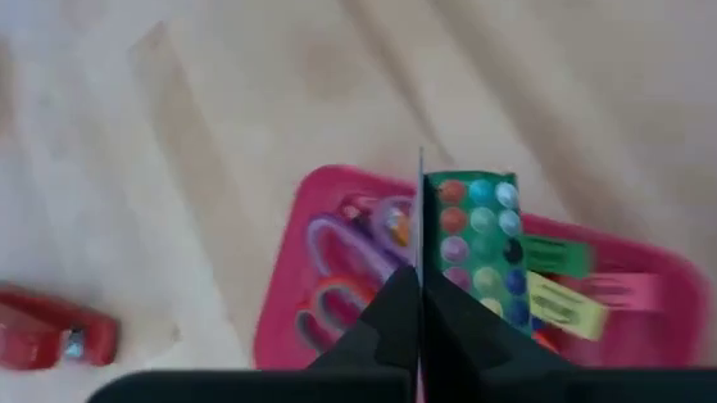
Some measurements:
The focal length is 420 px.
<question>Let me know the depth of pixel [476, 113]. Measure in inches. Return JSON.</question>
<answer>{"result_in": 10.1}</answer>
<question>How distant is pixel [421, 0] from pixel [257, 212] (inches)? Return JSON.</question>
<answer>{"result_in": 7.3}</answer>
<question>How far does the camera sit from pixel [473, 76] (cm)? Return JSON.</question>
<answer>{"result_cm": 26.1}</answer>
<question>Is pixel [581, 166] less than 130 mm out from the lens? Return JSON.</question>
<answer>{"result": false}</answer>
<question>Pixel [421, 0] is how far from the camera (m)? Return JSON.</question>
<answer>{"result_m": 0.281}</answer>
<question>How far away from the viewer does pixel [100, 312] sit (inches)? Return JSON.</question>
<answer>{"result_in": 13.8}</answer>
